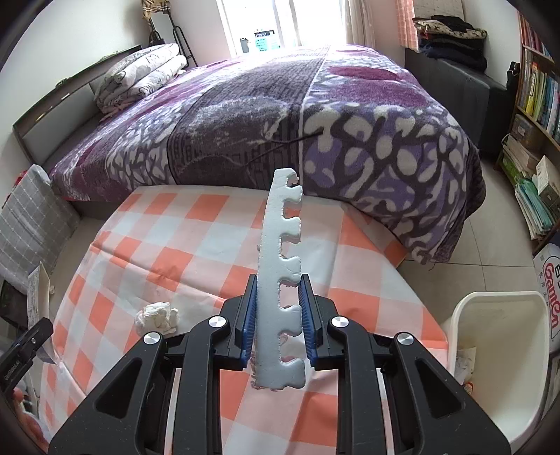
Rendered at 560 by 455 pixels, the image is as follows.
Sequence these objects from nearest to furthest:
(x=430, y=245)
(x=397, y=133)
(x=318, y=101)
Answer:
(x=397, y=133), (x=430, y=245), (x=318, y=101)

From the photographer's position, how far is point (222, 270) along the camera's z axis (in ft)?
0.78

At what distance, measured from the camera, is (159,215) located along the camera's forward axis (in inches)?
12.75

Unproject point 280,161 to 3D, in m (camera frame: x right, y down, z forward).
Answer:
(0.001, -0.099, 0.308)

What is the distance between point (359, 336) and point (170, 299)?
22.5 centimetres

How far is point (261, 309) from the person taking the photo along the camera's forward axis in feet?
0.34

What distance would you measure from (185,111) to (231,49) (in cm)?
213.1

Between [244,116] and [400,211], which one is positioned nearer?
[400,211]

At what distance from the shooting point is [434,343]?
0.16 metres

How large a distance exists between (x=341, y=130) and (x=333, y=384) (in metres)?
0.30

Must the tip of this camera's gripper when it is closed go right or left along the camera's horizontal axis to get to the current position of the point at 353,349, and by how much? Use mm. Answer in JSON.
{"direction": "right", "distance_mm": 23}

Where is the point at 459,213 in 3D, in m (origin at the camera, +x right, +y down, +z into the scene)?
(0.294, -0.025, 0.263)

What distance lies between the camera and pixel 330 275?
0.22 meters

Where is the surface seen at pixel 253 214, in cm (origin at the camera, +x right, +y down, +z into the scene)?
(-3.6, -1.9, 29.0)

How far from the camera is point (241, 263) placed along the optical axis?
24.0cm

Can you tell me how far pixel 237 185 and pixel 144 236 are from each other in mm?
177

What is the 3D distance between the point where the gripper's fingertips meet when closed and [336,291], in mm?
103

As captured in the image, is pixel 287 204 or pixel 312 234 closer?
pixel 287 204

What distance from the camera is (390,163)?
0.846 ft

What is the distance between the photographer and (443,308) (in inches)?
14.78

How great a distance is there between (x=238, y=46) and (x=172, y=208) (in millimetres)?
2449

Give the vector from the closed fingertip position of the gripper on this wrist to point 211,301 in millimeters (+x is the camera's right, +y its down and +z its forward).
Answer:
(-74, 41, 84)

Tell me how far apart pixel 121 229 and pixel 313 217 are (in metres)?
0.34

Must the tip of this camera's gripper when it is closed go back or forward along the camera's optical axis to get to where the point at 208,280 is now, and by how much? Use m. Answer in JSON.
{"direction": "forward", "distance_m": 0.100}

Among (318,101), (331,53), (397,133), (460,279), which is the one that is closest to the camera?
(397,133)

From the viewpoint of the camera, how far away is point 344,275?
0.727 feet

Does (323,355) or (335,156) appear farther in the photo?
(335,156)
